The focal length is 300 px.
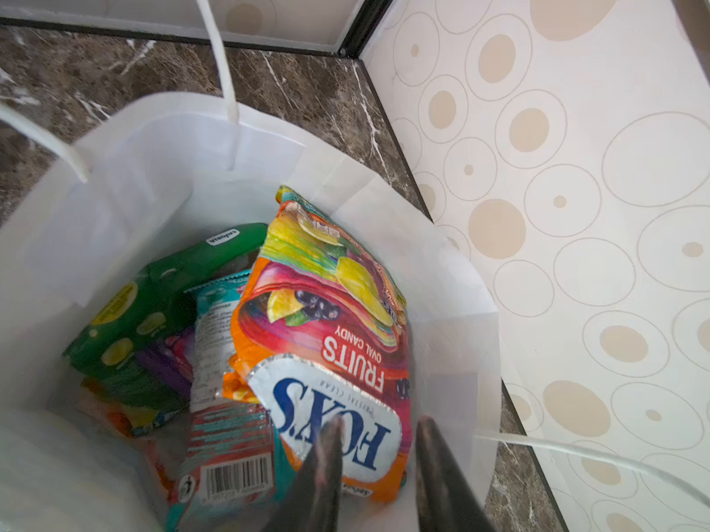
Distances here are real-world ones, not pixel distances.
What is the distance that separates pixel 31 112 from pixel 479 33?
0.554 meters

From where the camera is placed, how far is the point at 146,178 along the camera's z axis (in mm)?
134

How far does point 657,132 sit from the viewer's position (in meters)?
0.323

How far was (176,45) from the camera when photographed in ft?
1.334

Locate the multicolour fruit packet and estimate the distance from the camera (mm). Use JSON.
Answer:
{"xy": [321, 322], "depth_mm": 149}

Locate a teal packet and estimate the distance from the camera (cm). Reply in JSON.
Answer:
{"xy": [225, 415], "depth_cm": 17.3}

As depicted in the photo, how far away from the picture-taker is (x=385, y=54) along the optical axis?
573 mm

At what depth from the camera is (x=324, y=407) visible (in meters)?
0.137

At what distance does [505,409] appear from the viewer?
0.557m

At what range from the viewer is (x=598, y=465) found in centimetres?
50.3

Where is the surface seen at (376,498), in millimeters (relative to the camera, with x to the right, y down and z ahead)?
(13, 120, 165)

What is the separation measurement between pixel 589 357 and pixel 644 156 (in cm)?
29.8

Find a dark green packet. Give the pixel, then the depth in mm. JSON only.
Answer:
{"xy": [137, 317], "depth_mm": 193}

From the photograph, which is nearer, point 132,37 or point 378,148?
point 132,37

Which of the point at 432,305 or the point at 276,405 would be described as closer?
the point at 276,405

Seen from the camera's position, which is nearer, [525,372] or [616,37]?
[616,37]

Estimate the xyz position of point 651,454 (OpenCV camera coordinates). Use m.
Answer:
(0.469, 0.278, 0.433)

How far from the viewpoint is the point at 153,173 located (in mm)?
136

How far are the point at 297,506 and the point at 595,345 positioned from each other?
0.560 meters

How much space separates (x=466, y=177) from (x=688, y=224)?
0.300 metres
